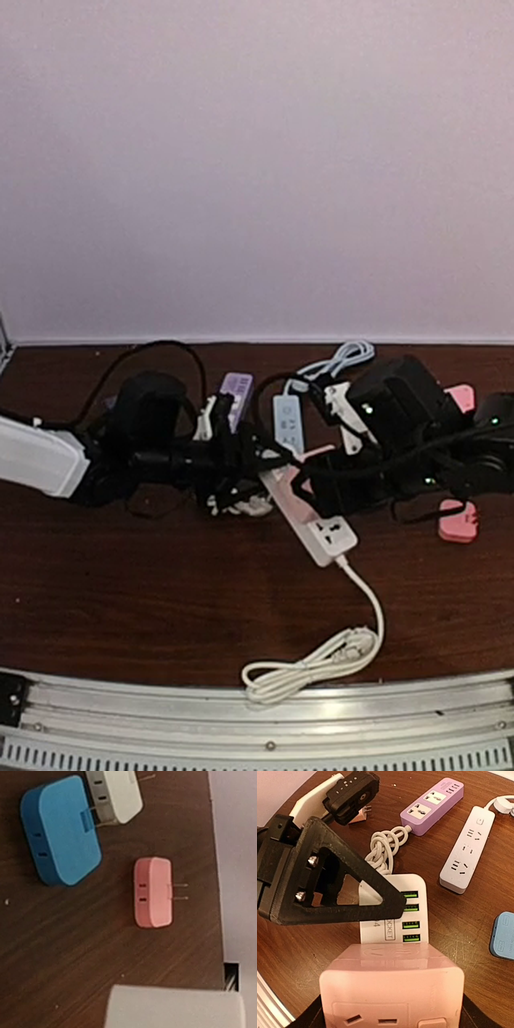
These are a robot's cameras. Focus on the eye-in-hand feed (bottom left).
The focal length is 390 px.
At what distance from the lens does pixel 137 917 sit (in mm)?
355

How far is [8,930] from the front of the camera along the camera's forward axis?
0.708 feet

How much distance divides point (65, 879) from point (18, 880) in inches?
1.19

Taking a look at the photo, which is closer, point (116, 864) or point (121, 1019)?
point (121, 1019)

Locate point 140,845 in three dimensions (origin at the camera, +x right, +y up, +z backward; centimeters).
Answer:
(1.1, 5.1, -36.6)

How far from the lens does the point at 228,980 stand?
2.261ft

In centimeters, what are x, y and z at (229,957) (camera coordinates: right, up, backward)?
(18.9, -11.0, -70.8)

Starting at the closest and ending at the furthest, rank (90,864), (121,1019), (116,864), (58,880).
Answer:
(121,1019)
(58,880)
(90,864)
(116,864)

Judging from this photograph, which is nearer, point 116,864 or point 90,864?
point 90,864

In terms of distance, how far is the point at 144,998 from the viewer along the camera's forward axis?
8.7cm

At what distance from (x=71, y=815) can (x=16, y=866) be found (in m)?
0.050

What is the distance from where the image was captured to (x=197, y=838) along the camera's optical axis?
1.710 ft

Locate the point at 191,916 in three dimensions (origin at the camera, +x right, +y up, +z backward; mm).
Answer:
(80, -22, -493)

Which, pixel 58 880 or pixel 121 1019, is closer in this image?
pixel 121 1019

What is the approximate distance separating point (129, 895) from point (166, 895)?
4.7 centimetres

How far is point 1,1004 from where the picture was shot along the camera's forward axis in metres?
0.209

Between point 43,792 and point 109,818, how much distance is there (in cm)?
8.7

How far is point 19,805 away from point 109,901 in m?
0.121

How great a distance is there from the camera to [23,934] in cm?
22.7

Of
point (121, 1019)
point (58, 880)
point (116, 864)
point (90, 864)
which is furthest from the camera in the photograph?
point (116, 864)

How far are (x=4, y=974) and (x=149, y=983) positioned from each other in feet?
0.652

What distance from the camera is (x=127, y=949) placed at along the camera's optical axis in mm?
344

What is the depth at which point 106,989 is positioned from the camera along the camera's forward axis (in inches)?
12.18
